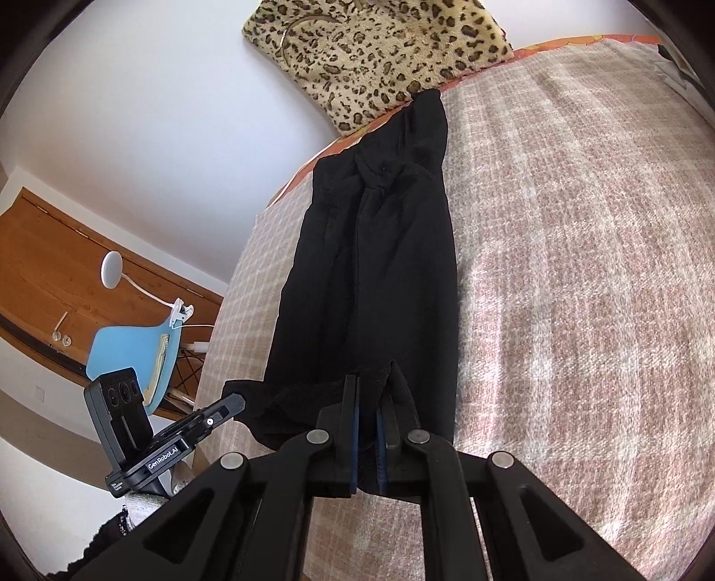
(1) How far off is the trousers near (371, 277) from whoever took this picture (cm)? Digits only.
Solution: 20.4
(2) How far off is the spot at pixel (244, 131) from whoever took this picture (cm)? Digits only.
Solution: 58.3
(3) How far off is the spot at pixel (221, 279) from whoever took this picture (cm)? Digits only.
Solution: 169.7
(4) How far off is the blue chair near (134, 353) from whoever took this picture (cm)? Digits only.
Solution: 89.2
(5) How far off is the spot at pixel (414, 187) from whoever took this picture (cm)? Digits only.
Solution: 20.2
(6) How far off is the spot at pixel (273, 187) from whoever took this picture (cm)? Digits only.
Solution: 79.2
